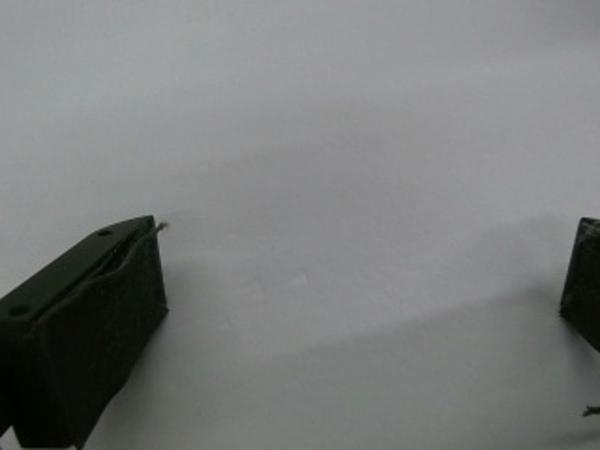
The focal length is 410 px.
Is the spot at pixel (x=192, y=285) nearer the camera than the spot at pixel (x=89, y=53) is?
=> yep
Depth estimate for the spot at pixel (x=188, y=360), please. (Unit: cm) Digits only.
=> 8.9
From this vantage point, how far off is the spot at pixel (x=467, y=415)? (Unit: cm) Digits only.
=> 8.3
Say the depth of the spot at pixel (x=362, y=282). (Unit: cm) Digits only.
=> 9.6
